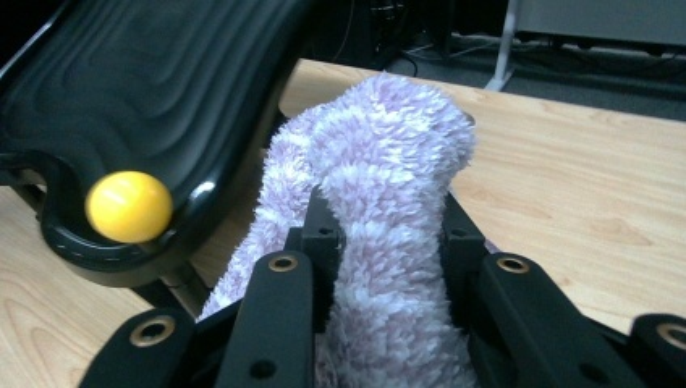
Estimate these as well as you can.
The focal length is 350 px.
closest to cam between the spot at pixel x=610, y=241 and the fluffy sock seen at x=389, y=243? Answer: The closer one is the fluffy sock seen at x=389, y=243.
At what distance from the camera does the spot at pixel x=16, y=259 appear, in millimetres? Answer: About 319 mm from the camera.
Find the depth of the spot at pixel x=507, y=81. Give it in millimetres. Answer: Close to 1626 mm.
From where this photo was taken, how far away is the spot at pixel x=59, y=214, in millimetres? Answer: 181 mm, roughly.
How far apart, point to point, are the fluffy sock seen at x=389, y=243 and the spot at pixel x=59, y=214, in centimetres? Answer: Around 18.8 cm, point to point.
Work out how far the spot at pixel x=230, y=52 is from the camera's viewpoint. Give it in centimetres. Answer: The camera is 20.9 cm from the spot at pixel x=230, y=52.
